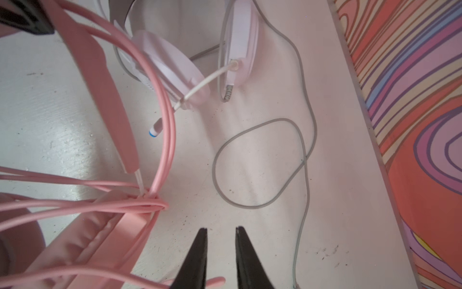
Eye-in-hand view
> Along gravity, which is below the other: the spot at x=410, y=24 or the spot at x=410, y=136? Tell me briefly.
It's the spot at x=410, y=136.
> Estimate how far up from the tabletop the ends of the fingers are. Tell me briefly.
The tips are 16.1 cm up.
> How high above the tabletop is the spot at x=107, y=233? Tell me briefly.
Its height is 13.4 cm.
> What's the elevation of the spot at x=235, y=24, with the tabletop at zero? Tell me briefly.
It's 9.8 cm up.
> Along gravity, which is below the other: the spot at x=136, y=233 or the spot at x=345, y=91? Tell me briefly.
It's the spot at x=345, y=91.
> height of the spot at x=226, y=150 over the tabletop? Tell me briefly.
Its height is 0.0 cm.
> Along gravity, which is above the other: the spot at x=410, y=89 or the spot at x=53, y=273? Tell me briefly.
It's the spot at x=53, y=273.
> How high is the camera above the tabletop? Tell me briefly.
It's 25.4 cm up.
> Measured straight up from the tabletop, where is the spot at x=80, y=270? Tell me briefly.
Its height is 14.9 cm.
